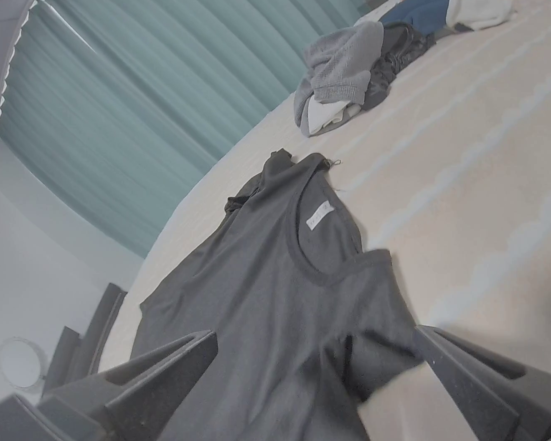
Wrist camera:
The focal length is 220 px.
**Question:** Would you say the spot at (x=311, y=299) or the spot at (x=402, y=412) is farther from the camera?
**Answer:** The spot at (x=311, y=299)

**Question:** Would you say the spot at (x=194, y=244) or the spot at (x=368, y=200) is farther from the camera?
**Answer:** The spot at (x=194, y=244)

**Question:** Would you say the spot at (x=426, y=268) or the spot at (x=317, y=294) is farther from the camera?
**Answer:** The spot at (x=317, y=294)

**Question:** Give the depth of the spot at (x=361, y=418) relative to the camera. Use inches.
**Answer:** Approx. 3.3 in

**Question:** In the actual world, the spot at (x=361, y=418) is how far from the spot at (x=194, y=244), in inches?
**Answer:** Approx. 19.9 in

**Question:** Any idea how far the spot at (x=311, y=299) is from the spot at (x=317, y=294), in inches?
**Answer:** Approx. 0.3 in

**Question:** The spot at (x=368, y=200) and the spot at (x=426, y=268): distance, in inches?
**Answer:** Approx. 3.5 in

